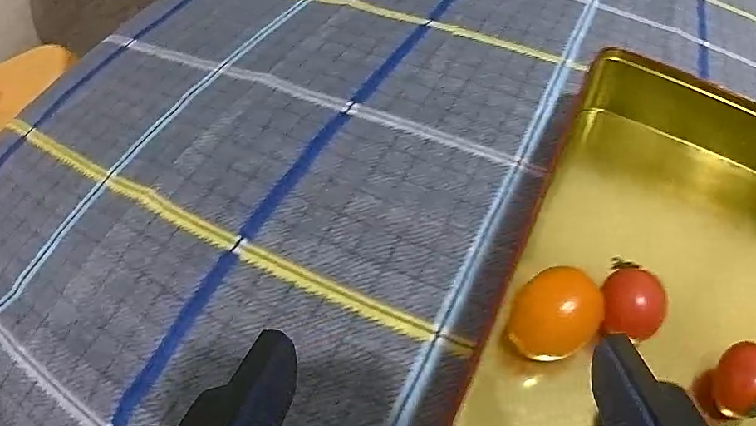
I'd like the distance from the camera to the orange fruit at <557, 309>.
About 18cm.
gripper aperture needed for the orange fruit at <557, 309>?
Around 4cm across.
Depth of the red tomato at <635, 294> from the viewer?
Around 19cm.
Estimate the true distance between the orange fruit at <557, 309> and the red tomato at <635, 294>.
4cm or so.
